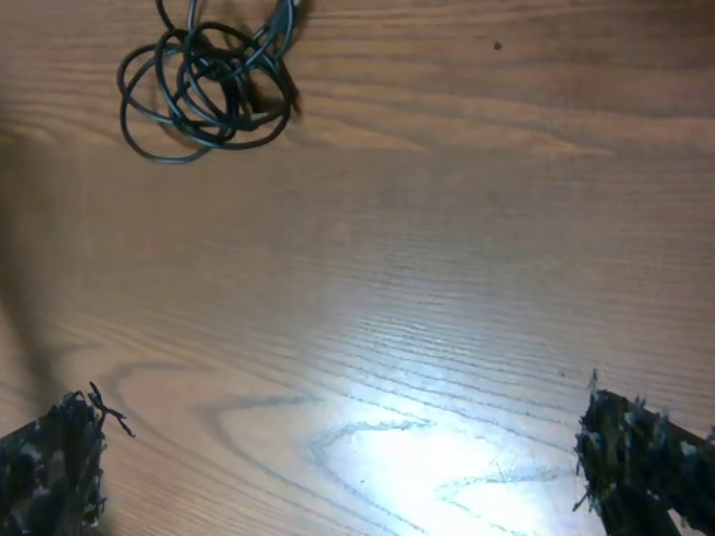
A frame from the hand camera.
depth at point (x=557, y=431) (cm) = 29.9
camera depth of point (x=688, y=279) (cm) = 27.0
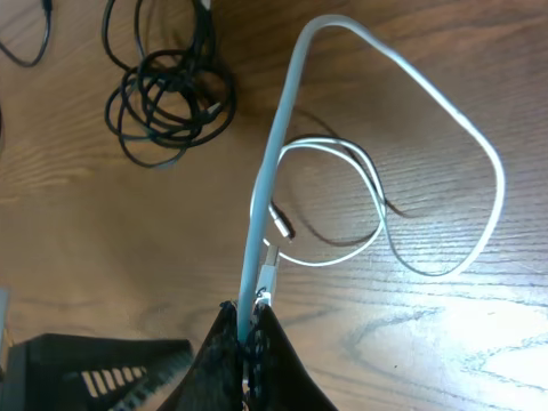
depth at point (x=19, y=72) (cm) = 47.0
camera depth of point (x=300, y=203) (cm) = 32.2
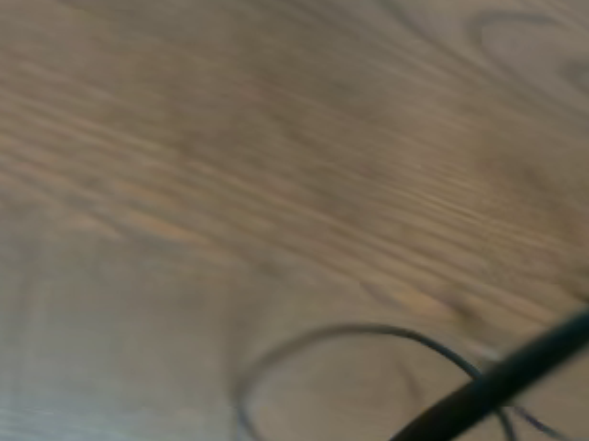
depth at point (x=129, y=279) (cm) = 41.4
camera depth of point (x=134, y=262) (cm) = 41.7
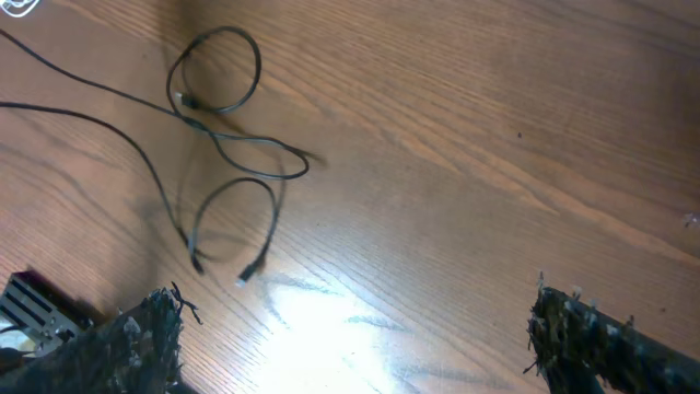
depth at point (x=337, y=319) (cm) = 40.8
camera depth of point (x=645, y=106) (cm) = 35.3
